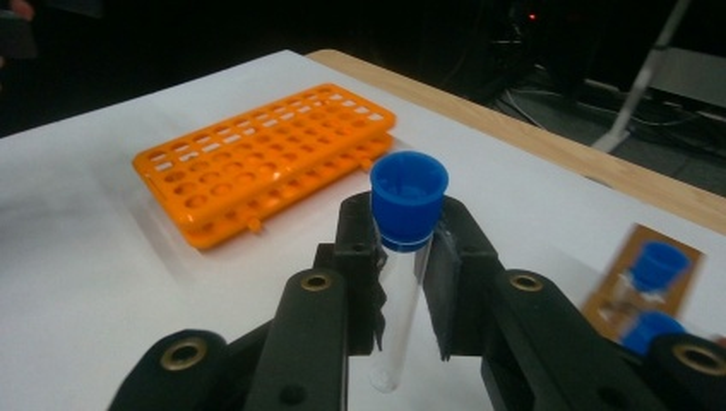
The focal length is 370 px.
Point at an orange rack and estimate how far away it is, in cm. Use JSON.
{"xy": [223, 175], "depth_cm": 32.6}
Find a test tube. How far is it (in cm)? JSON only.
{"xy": [410, 177], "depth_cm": 7.6}
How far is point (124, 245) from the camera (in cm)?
33.1
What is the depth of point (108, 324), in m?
0.273
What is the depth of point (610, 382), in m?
0.047
